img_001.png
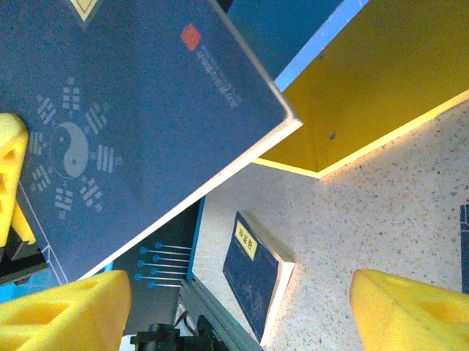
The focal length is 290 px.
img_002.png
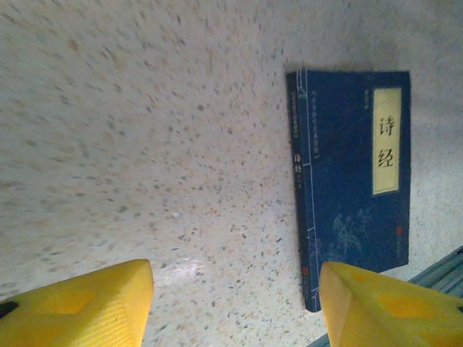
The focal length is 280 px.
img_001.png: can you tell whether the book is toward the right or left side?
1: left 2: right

1

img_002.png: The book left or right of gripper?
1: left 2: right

2

